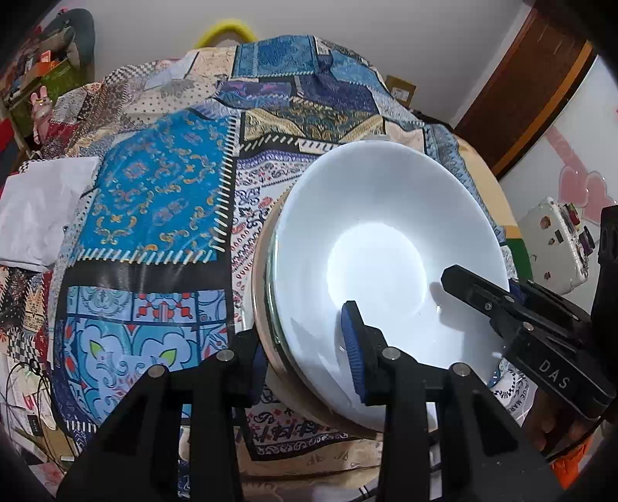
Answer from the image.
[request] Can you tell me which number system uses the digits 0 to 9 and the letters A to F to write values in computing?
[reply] Hexadecimal (base 16)
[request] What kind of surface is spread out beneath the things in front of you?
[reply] It is a surface covered with a colourful patchwork cloth, in what looks like a bedroom.
[request] Kindly provide the distance between the patchwork bedspread at (x=154, y=192) and the white bowl at (x=386, y=247). (Unit: millimeters) Leave out the unit.
[reply] 247
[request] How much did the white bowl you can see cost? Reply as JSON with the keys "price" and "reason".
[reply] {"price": null, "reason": "I can't tell what the bowl cost from a photo."}
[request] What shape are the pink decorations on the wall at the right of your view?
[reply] Heart-shaped
